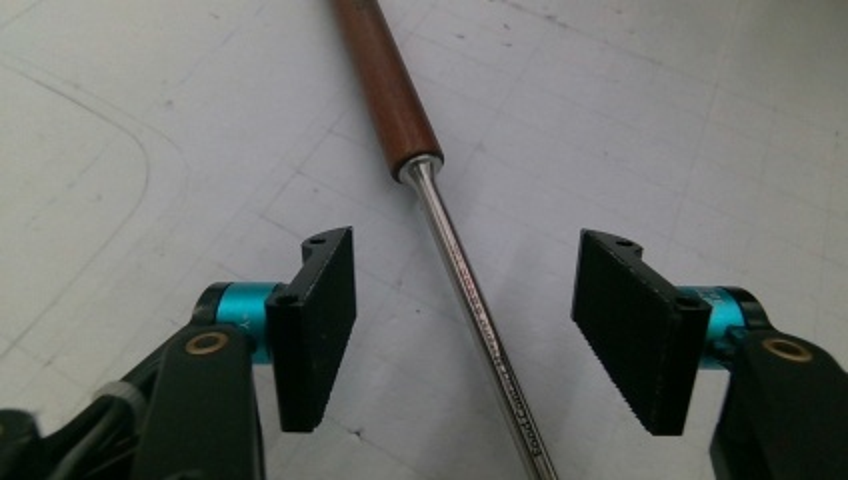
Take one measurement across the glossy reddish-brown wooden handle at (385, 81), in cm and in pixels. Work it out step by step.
Real span ~ 1.5 cm
Endpoints: (364, 90), (406, 73)
Apparent span = sqrt((406 - 364)**2 + (90 - 73)**2) = 45 px
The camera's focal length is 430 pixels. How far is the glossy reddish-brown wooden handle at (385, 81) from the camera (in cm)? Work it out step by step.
Distance = focal length * real span / apparent span = 430 * 1.5 / 45 = 14.3 cm
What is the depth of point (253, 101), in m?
0.16
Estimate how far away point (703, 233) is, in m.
0.14
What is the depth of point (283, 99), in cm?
15.7
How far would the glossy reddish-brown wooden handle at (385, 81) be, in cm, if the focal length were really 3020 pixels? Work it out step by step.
Distance = focal length * real span / apparent span = 3020 * 1.5 / 45 = 100.7 cm
